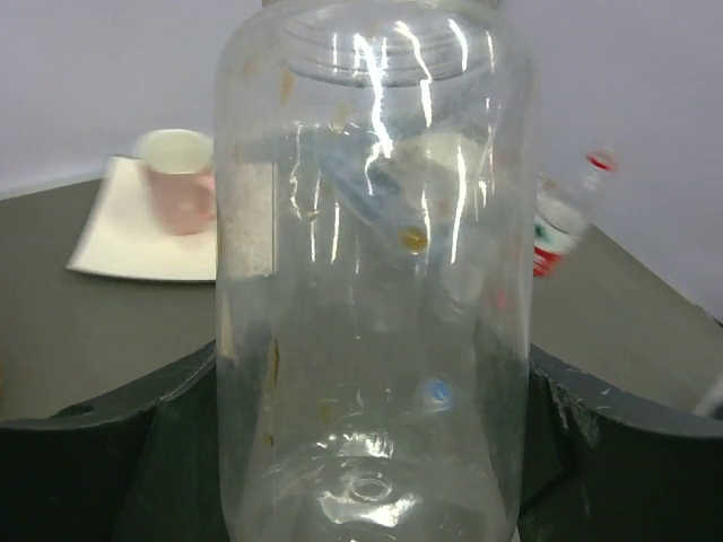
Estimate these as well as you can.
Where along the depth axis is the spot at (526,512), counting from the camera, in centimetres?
9.9

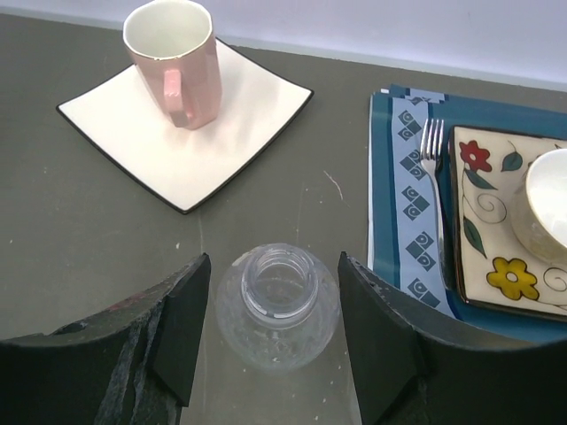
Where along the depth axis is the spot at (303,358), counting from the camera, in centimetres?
30.5

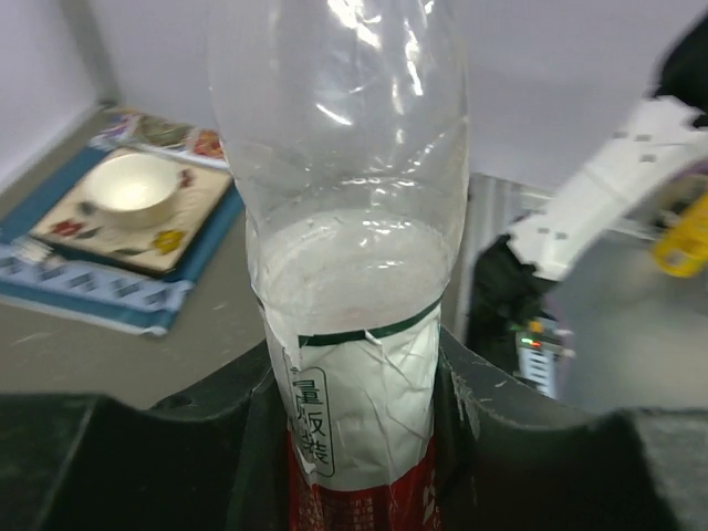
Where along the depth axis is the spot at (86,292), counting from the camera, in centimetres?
55.5

